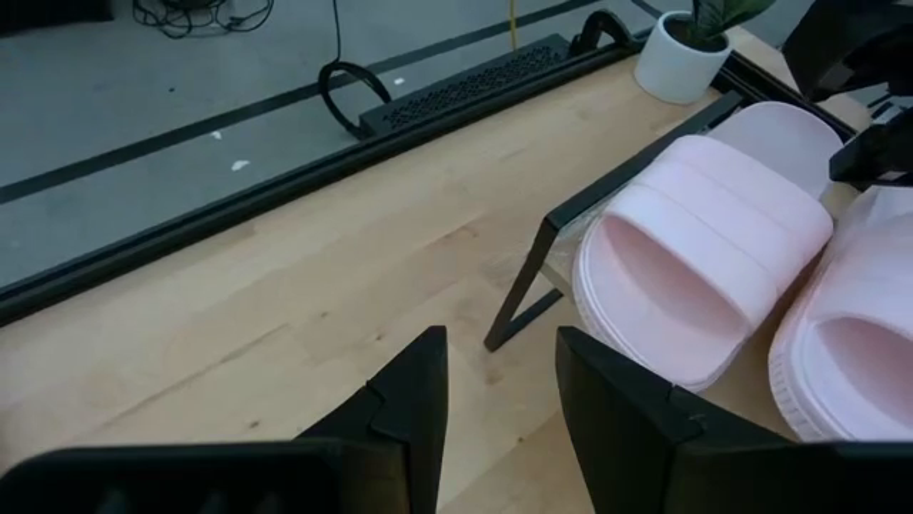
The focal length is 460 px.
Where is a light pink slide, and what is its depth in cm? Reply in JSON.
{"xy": [705, 237], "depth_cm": 22.5}
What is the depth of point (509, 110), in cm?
56.3
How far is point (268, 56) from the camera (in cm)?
185.2
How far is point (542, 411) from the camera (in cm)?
37.0
